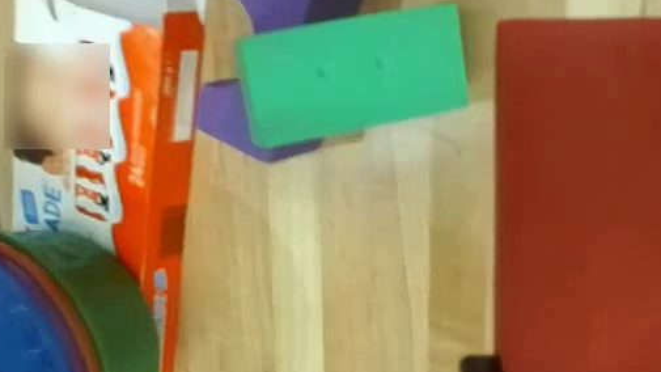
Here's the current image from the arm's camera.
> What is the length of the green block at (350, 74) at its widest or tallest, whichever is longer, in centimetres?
7.4cm.
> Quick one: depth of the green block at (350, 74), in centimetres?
It's roughly 31.9cm from the lens.
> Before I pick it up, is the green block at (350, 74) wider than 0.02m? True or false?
true
